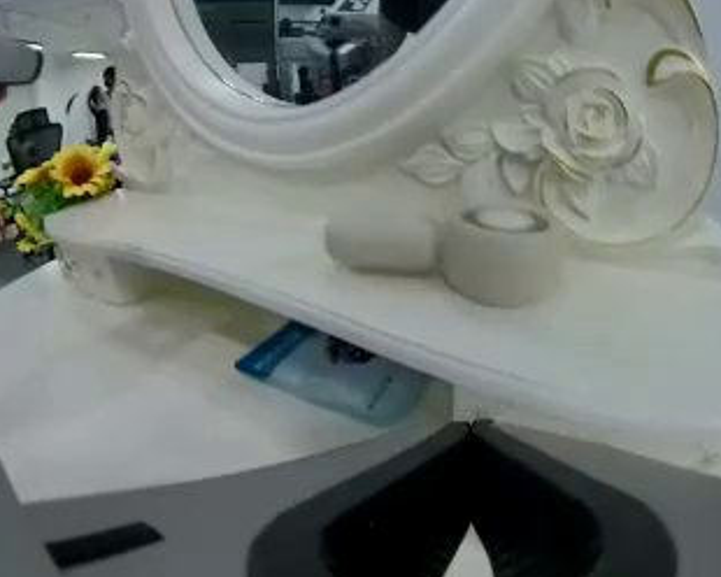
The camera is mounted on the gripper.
Input: I'm trying to figure out if point 436,184 or point 629,394 is closer to the camera. Which?
Output: Point 629,394.
Input: So how far away from us is point 659,438 in this picture (cm)?
Output: 10.9 centimeters.
Input: I'd like to know which is nearer the camera: point 410,285 or point 277,417.
Output: Point 410,285.
